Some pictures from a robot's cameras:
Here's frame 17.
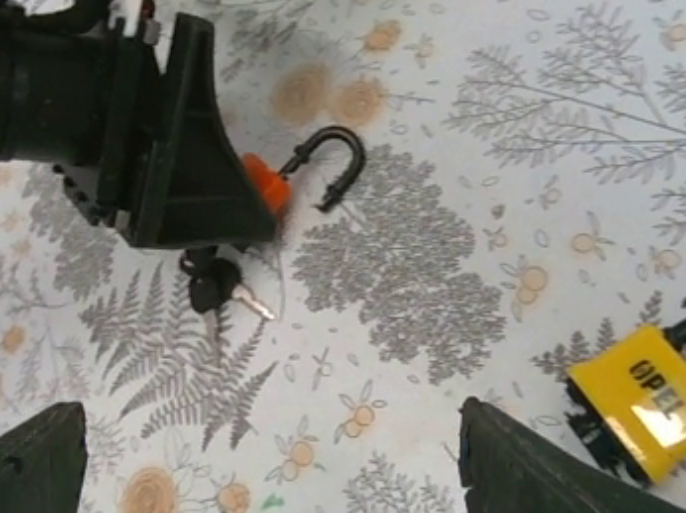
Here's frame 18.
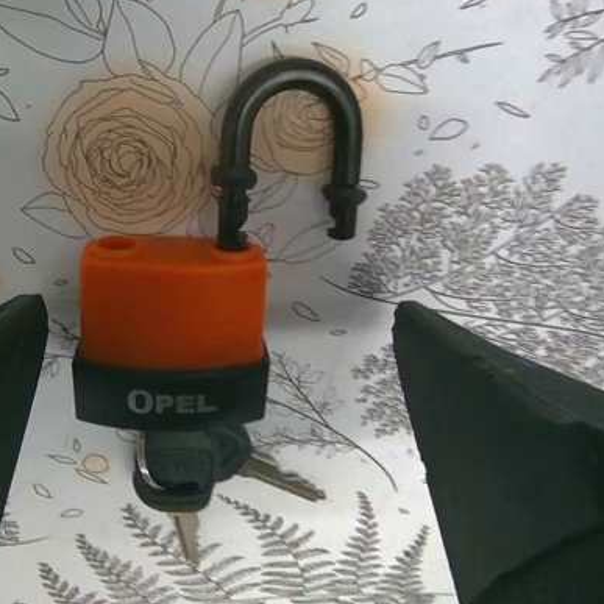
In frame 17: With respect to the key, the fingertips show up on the right side of the frame.
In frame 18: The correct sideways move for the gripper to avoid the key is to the right.
